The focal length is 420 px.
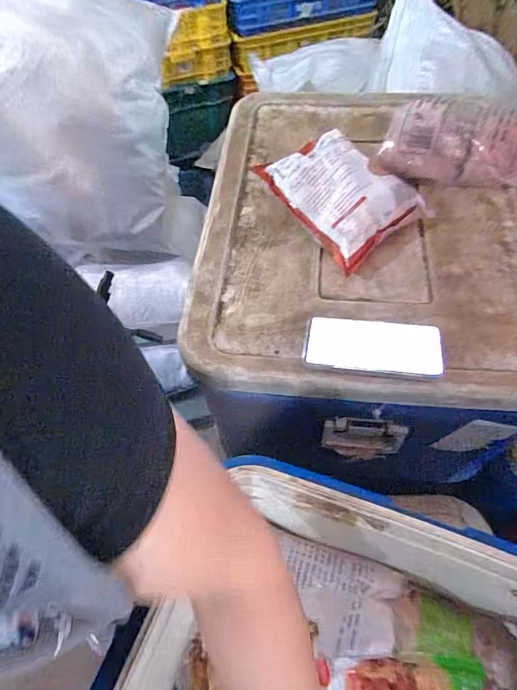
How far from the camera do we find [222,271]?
0.624m

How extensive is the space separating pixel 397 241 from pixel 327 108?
376 millimetres

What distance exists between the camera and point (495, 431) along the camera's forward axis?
571 millimetres

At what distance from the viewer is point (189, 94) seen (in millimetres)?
1808

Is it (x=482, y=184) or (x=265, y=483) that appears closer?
(x=265, y=483)

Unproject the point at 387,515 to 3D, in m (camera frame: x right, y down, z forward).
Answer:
(0.138, 0.183, 0.449)

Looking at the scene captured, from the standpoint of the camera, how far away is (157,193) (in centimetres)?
101.7

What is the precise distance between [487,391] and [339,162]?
37.9 cm

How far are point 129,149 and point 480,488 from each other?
3.359ft

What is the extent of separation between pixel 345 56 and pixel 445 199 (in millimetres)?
1027

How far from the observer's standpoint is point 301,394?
1.745ft

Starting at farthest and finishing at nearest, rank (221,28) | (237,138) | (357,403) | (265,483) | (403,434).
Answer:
(221,28)
(237,138)
(403,434)
(357,403)
(265,483)

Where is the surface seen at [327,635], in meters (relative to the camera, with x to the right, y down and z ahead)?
(0.087, 0.361, 0.520)

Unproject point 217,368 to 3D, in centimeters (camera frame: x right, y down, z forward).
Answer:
(-5.0, 2.9, 52.5)

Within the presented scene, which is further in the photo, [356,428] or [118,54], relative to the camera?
[118,54]

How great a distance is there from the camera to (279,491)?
0.476m

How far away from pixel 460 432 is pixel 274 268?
1.146 feet

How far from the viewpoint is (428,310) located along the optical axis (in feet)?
1.870

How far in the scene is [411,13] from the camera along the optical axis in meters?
1.202

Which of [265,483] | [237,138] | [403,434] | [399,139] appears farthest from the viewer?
[237,138]

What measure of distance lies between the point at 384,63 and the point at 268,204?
0.857 m

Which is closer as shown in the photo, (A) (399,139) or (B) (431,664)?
(B) (431,664)

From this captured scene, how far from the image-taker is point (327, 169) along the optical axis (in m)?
0.628
